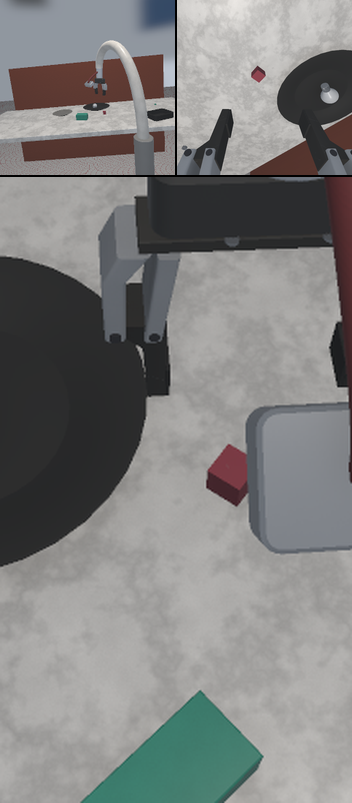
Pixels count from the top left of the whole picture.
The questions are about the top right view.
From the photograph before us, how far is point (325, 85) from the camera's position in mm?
278

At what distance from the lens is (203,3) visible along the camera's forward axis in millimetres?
189

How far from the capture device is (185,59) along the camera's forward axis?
239 mm

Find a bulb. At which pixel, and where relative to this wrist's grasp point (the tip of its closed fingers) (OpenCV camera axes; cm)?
(328, 94), offset (14.8, -1.5, 15.6)

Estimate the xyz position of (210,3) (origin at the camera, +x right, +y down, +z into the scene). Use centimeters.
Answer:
(-9.3, -14.3, 19.0)

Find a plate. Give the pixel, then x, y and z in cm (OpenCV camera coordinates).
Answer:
(339, 76), at (18.1, -2.6, 29.3)

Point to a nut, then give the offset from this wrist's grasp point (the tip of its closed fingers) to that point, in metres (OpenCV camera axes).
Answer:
(184, 147), offset (-0.300, 0.193, 0.286)

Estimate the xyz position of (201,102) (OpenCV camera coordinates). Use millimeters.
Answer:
(-174, 41, 308)

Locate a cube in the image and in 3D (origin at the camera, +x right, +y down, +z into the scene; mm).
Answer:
(258, 74), at (-14, -29, 249)

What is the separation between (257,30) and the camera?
0.221 metres

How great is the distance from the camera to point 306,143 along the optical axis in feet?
2.102

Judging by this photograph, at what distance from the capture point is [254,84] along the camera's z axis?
290 millimetres

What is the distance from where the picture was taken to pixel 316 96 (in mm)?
323

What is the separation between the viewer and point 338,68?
27.8cm

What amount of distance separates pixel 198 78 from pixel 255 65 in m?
0.141

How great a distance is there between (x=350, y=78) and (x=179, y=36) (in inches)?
15.46

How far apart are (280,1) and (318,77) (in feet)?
0.603

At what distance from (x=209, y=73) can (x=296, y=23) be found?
213 mm
